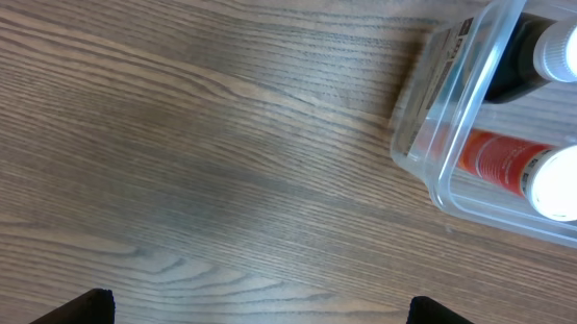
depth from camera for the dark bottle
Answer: 0.163 meters.
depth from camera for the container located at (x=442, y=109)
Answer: 0.198 meters.
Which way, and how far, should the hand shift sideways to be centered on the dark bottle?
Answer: 0.141 meters right.
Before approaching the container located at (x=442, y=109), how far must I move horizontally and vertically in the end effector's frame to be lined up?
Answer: 0.108 meters right, 0.027 meters up.
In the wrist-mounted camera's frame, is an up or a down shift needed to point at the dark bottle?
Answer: Up.
